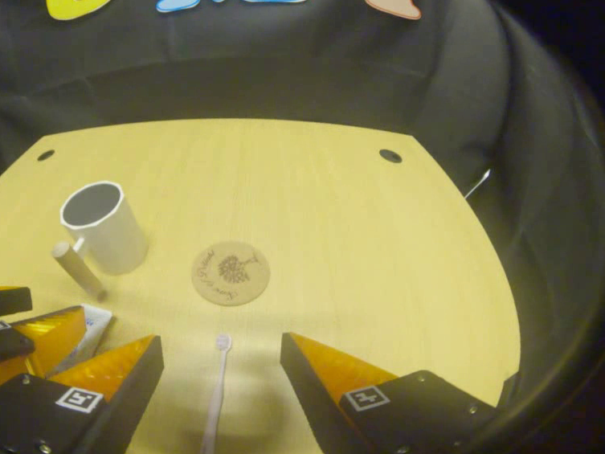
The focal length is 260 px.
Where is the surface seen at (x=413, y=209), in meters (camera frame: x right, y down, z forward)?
(0.212, -0.036, 0.454)

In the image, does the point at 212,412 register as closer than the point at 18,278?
Yes

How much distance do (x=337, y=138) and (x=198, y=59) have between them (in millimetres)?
406

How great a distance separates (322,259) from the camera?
0.34 m

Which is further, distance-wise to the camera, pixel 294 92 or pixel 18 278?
pixel 294 92

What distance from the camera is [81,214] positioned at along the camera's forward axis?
22.1 cm

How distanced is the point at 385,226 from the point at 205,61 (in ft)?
1.85

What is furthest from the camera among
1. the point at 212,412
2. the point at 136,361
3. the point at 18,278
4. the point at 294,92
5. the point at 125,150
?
the point at 294,92

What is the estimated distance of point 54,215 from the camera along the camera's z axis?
306 millimetres

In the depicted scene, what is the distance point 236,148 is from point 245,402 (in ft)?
1.70

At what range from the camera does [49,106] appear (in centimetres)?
42.5

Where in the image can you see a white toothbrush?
[210,437]

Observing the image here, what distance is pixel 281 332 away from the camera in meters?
0.26

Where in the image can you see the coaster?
(231, 271)

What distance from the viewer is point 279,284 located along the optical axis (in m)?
0.31

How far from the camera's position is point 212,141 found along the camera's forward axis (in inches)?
21.07

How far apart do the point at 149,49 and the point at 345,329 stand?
0.76 meters

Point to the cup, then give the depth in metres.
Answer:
(105, 227), 0.204 metres

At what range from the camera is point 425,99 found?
1.789 ft

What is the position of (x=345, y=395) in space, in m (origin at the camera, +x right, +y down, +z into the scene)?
(0.022, 0.071, 0.077)
